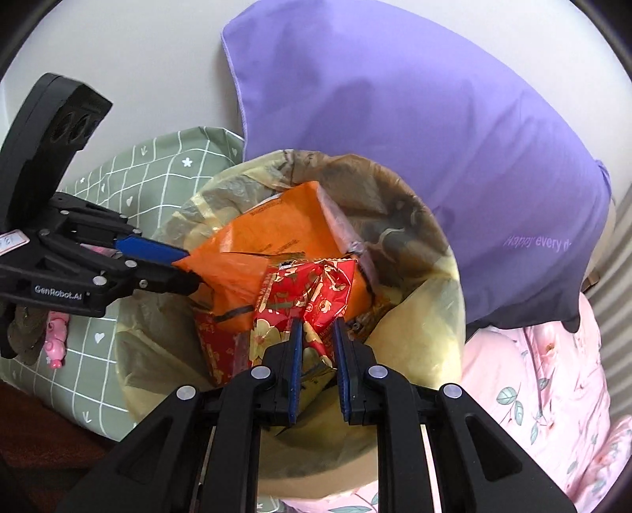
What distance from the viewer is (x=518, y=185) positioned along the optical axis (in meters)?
0.254

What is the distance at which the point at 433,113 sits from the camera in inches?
7.61

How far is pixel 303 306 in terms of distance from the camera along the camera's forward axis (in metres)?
0.132

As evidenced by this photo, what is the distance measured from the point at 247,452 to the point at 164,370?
11.6 cm

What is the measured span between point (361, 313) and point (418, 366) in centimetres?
6.5

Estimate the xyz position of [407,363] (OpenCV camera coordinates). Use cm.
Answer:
(3.9, 4.2, 9.4)

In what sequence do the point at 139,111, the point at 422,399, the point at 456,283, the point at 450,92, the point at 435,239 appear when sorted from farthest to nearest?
1. the point at 139,111
2. the point at 450,92
3. the point at 435,239
4. the point at 456,283
5. the point at 422,399

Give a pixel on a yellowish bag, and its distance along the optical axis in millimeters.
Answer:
(442, 300), 103 millimeters

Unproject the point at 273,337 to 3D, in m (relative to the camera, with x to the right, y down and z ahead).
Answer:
(-0.024, 0.040, 0.130)

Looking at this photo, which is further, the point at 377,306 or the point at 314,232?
the point at 314,232

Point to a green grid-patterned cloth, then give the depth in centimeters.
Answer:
(130, 190), 27.0 centimeters

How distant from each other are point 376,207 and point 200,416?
168mm

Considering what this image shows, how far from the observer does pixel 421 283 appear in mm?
128

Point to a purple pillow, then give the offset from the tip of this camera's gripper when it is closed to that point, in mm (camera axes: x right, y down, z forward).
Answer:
[415, 138], offset (99, -164, 81)

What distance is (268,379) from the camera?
0.246 ft

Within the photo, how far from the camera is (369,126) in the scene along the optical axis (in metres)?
0.206

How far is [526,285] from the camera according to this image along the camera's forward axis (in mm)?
375

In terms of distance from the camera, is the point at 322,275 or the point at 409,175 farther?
the point at 409,175

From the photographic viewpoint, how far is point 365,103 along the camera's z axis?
7.58 inches

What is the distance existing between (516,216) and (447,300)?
0.344 m

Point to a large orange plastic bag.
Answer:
[253,248]
